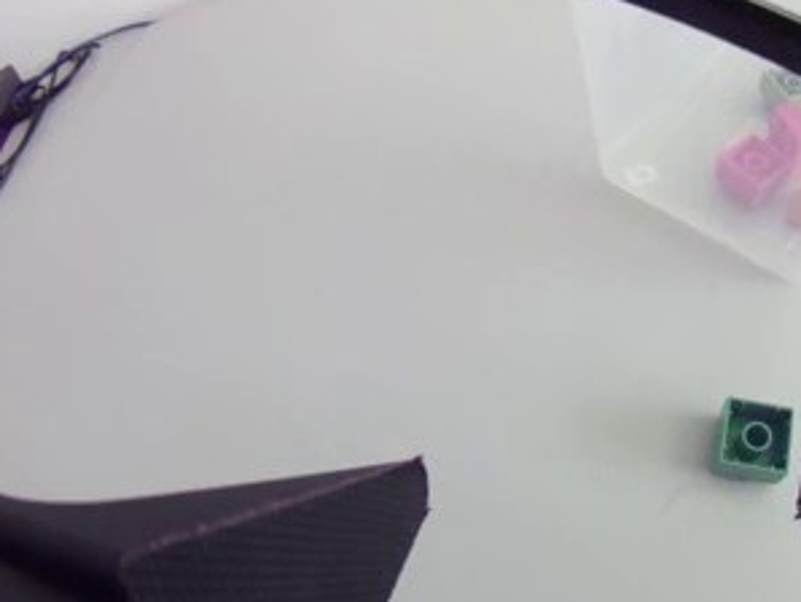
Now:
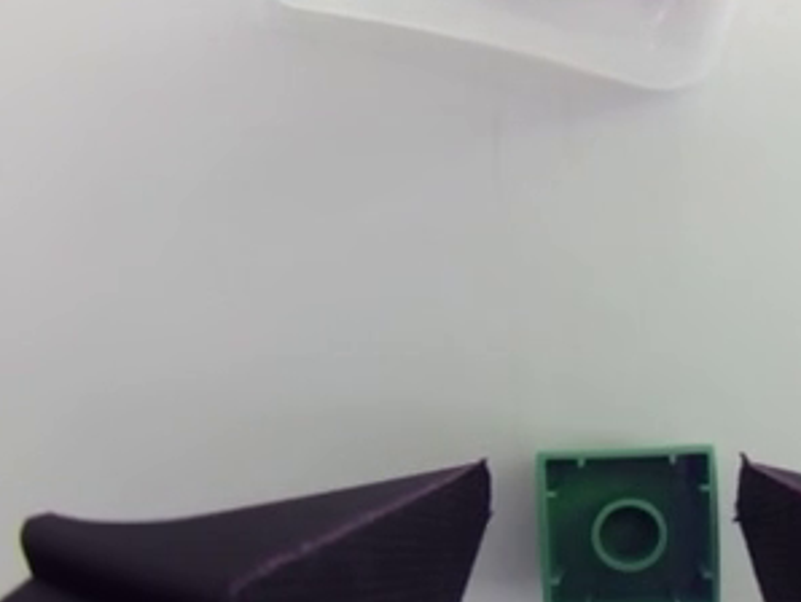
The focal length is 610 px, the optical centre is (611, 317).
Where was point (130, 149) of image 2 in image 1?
[493, 217]
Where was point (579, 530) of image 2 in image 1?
[735, 431]
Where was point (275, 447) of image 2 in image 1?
[577, 387]
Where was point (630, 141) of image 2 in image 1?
[769, 298]
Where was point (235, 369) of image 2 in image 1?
[560, 347]
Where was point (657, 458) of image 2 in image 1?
[770, 407]
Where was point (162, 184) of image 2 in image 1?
[519, 245]
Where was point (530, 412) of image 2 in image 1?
[710, 397]
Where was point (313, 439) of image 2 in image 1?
[601, 387]
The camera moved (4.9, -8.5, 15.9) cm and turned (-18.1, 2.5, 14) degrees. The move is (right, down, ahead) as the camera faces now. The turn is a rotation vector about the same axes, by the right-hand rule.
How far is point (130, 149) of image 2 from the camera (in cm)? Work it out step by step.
Same point in image 1: (493, 217)
Lens distortion: too large to triangulate
Depth by eye ≈ 14.6 cm
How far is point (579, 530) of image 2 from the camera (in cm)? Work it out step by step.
Same point in image 1: (735, 431)
Lens distortion: too large to triangulate
Depth by eye ≈ 10.5 cm
